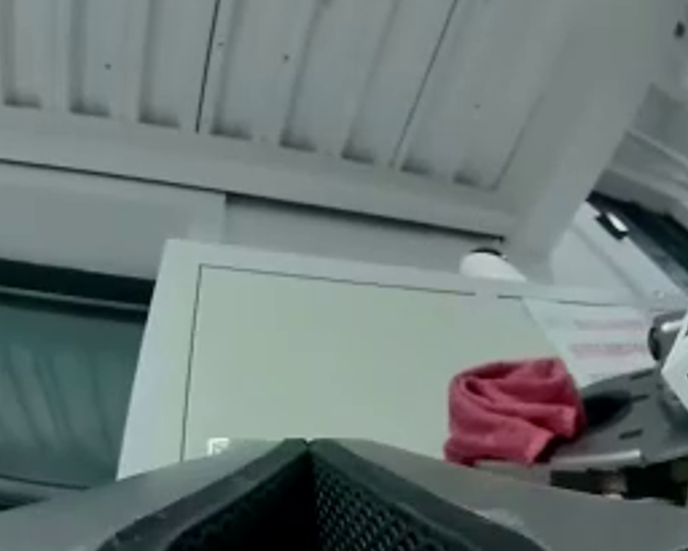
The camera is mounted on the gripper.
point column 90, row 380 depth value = 1.037 meters
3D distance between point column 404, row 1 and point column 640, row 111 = 4.395 meters
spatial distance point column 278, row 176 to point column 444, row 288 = 0.960 meters
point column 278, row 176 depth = 1.237 meters
